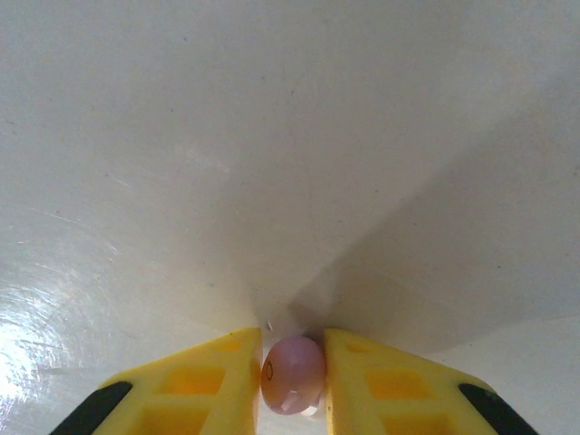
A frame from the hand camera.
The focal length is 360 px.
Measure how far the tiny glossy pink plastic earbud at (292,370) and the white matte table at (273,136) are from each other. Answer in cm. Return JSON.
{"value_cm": 5.4}

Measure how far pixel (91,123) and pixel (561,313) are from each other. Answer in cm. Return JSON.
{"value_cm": 10.3}

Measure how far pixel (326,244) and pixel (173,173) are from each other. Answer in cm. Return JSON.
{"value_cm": 3.5}

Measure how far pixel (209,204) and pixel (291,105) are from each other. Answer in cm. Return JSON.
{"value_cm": 2.7}

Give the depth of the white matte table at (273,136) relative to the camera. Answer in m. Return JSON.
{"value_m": 0.064}

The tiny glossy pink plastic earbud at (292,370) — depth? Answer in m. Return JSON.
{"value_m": 0.082}

